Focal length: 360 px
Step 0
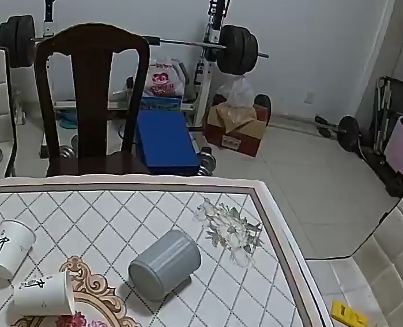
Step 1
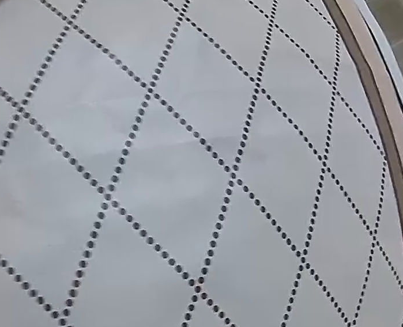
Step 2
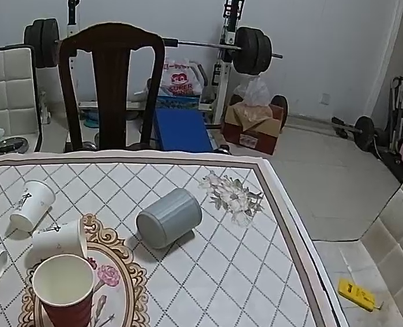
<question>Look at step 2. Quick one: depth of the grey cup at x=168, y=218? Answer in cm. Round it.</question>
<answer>Estimated at 62 cm.</answer>
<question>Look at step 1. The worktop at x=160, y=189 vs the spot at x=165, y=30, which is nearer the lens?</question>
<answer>Pretty sure it's the worktop at x=160, y=189.</answer>
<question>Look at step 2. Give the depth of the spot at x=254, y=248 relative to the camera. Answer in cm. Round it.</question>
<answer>Maybe 69 cm.</answer>
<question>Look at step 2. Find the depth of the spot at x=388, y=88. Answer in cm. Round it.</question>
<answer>Roughly 292 cm from the viewpoint.</answer>
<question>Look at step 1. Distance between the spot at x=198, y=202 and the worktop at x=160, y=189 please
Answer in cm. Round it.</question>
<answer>Estimated: 2 cm.</answer>
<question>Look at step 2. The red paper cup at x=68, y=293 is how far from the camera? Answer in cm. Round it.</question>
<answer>Roughly 42 cm from the viewpoint.</answer>
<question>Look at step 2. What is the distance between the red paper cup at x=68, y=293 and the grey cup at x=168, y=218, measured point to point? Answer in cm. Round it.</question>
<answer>Straight line: 24 cm.</answer>
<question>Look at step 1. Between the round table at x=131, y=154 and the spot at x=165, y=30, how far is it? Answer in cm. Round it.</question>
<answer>I'd say 8 cm.</answer>
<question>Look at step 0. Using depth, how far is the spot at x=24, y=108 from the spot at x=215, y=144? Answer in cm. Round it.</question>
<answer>134 cm or so.</answer>
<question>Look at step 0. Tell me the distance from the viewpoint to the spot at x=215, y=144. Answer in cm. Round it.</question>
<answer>243 cm from the camera.</answer>
